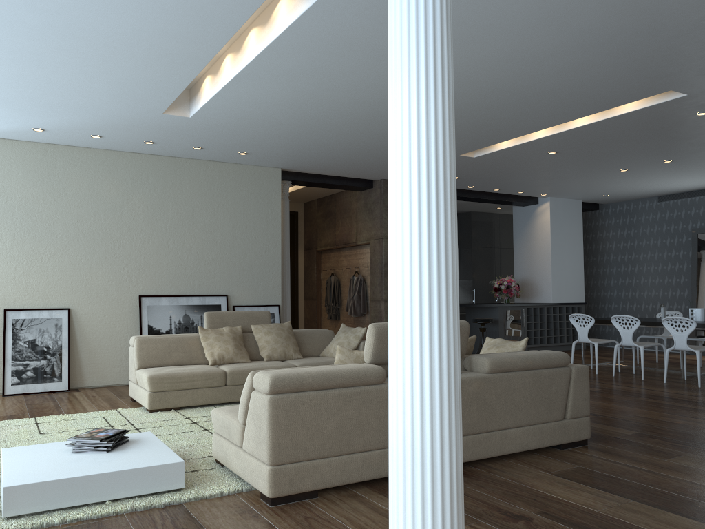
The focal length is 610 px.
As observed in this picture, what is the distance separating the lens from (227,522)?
3.03 m

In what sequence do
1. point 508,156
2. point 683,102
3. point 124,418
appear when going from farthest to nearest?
1. point 508,156
2. point 683,102
3. point 124,418

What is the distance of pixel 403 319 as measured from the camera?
145 centimetres

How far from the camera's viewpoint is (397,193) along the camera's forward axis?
4.85 feet

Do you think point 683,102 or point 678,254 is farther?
point 678,254

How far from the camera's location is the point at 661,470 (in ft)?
12.6

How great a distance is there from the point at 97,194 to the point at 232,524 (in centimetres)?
580

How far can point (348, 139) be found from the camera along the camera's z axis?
24.2ft

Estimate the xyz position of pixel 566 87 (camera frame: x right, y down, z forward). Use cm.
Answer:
(195, -161, 558)

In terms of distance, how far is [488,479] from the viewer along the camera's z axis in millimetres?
3708

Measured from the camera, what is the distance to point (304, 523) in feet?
9.88

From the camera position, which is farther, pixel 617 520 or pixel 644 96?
pixel 644 96

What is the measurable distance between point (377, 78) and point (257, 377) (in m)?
3.03

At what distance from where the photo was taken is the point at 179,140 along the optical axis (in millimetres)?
7374

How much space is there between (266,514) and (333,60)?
11.2 feet

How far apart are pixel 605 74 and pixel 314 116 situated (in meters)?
2.81

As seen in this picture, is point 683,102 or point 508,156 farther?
point 508,156

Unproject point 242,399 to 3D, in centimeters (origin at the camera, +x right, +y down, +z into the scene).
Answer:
(-64, 79, 356)

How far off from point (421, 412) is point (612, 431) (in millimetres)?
4163

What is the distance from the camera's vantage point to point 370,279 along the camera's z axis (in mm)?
10148

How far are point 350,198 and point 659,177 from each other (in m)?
5.11

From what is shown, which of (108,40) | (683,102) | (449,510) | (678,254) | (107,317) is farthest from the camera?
(678,254)

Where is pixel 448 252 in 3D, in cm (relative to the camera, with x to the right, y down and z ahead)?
(23, -3, 146)
